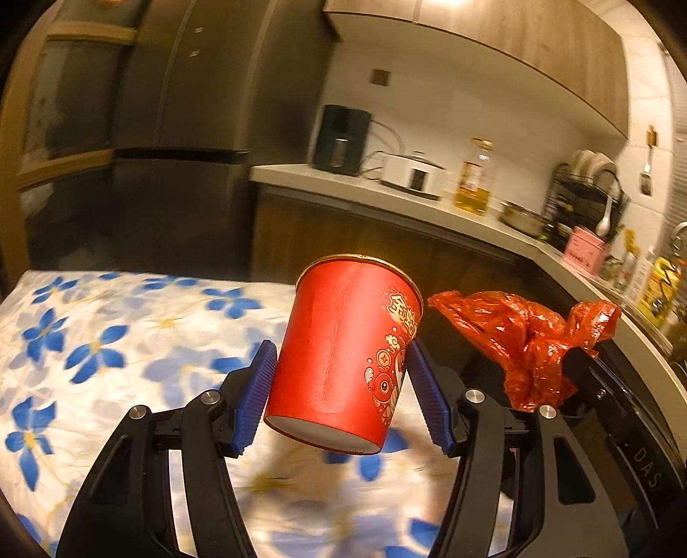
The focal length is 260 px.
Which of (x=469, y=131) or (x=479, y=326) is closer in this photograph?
(x=479, y=326)

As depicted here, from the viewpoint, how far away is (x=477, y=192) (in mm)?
978

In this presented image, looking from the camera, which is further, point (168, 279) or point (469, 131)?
point (469, 131)

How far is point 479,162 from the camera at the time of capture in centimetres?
93.2

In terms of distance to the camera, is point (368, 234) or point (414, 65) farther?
point (414, 65)

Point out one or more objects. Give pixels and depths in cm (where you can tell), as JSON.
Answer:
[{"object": "red paper cup", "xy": [344, 356], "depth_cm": 9.8}, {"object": "flowered tablecloth", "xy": [107, 344]}]

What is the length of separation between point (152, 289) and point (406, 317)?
40.3 cm

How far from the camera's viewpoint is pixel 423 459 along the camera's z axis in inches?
8.47

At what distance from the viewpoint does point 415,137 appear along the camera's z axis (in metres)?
1.12

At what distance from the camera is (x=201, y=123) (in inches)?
24.32

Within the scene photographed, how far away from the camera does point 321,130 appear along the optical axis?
3.224 feet

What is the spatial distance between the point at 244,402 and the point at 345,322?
0.05 m

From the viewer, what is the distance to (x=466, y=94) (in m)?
0.97

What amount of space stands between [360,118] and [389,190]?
1.271 ft

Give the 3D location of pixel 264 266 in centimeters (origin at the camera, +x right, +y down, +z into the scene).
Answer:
(-28.2, -5.2, 93.8)

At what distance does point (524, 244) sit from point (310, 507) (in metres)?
0.88

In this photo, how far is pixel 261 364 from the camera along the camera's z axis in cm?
9.6

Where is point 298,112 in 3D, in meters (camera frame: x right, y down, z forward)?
(-0.180, -0.702, 0.936)
